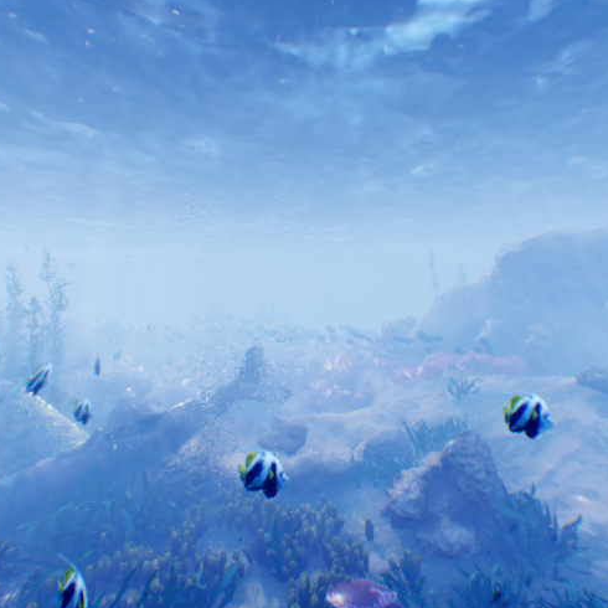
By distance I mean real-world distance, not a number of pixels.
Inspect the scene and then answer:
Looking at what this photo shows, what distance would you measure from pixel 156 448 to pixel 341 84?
13.4 meters

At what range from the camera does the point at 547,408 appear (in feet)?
43.8

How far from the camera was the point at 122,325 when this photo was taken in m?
40.1

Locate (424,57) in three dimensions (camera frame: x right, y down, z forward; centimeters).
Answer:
(365, -744, 1176)

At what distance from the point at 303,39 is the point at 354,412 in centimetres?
1329

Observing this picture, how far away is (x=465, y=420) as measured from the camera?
1428cm

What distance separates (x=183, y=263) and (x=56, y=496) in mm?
70436

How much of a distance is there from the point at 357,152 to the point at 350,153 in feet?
1.26

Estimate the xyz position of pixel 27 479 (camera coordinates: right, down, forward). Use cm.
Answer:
(-699, 443, 1019)

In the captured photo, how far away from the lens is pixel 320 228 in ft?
135

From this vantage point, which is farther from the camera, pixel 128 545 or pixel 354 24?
pixel 354 24

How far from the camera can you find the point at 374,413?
16310mm

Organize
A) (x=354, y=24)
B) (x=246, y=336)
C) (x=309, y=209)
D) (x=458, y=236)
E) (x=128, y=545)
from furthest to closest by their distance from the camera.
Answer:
(x=458, y=236) > (x=246, y=336) > (x=309, y=209) > (x=354, y=24) > (x=128, y=545)

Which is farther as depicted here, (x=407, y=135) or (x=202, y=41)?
(x=407, y=135)

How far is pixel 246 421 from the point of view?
23759 millimetres

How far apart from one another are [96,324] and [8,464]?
2684 centimetres

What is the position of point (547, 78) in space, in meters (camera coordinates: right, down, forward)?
(8.14, -7.54, 13.05)

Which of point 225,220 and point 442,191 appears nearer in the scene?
point 442,191

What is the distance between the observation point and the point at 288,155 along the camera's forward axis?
19789 millimetres

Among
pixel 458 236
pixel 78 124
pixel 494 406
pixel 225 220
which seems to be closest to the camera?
pixel 494 406

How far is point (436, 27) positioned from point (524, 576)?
42.2ft

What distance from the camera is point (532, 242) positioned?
66.6 feet

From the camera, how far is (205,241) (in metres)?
48.4
